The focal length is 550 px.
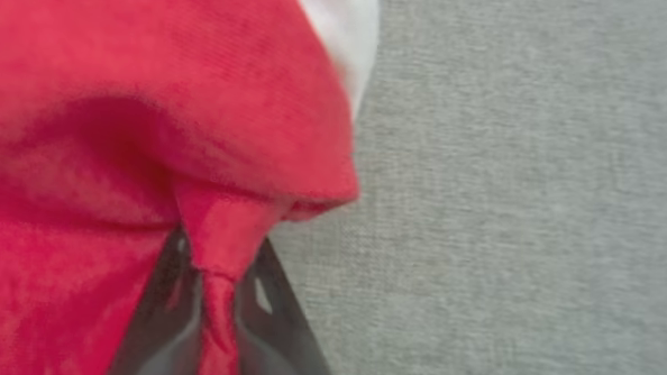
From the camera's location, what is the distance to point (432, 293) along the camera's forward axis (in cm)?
13.8

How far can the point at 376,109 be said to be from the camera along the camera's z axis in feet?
0.52

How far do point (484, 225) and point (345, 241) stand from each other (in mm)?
36

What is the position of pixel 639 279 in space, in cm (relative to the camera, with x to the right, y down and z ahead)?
(7.2, 2.2, 15.3)

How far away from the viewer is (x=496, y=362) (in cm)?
13.4

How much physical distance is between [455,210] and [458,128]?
0.03 meters

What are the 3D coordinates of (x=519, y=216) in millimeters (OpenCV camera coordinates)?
(45, 7, 153)

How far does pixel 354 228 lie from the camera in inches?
5.53

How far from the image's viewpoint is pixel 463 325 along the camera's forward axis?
0.447ft

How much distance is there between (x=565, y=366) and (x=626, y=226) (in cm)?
4.3

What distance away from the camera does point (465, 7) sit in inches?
7.27

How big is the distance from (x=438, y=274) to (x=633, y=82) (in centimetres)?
9.1

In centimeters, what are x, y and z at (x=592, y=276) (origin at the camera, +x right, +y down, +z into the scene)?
(6.0, 2.2, 15.0)

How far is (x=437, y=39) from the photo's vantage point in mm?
175

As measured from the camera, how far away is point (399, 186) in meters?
0.15

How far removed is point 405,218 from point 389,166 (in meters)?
0.01

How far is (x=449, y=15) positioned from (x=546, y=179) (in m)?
0.06

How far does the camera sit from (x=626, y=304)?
14.9 centimetres
